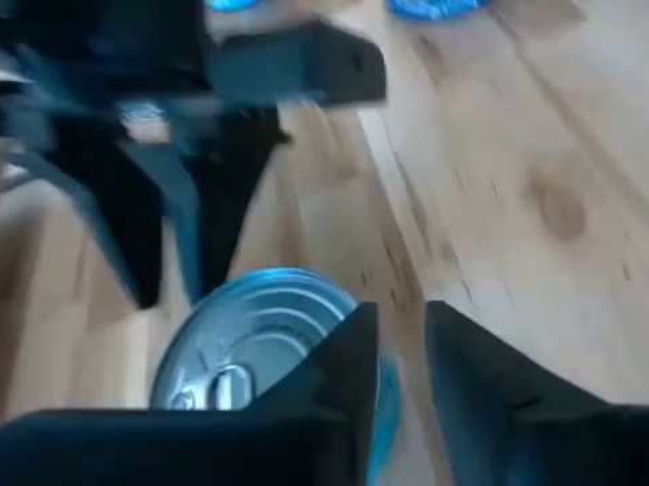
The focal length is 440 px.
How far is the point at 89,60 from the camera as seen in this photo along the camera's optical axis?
0.14m

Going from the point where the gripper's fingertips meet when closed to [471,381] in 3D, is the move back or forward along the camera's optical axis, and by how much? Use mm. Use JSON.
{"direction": "back", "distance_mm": 37}

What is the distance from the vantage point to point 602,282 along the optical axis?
0.500ft

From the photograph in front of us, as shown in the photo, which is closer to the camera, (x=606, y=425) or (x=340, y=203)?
(x=606, y=425)

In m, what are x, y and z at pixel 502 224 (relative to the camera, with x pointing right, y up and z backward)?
(0.075, 0.008, -0.179)

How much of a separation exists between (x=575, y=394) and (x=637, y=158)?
0.16 metres

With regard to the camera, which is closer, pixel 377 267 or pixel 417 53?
pixel 377 267

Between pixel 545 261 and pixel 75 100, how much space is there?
0.18 meters

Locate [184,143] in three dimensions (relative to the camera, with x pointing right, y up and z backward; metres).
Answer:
(-0.045, 0.032, -0.146)

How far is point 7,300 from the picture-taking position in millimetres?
269

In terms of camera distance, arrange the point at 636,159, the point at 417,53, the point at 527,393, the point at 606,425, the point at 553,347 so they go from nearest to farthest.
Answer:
the point at 606,425 → the point at 527,393 → the point at 553,347 → the point at 636,159 → the point at 417,53

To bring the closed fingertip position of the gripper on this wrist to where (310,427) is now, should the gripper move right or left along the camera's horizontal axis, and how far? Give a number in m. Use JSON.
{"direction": "left", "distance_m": 0.022}

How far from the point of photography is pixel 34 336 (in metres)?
0.25

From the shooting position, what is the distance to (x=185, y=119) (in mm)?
146

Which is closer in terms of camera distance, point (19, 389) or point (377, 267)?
point (377, 267)

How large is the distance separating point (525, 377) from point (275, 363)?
10.0 cm

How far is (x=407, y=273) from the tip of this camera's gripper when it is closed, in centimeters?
7.8

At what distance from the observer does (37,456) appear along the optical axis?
0.125 ft

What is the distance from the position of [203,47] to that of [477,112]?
0.14 m

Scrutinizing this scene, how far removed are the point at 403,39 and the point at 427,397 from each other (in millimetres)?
208

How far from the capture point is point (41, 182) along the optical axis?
0.32m

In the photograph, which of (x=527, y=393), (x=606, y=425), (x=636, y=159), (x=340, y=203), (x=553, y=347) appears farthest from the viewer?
(x=340, y=203)

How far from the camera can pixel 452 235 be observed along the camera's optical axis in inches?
7.29

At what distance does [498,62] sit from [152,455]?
24.3cm

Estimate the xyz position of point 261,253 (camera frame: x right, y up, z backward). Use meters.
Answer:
(-0.030, -0.005, -0.219)

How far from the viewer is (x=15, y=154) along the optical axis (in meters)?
0.17

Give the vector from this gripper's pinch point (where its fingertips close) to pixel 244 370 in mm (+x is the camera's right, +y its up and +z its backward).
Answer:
(-48, -24, -46)
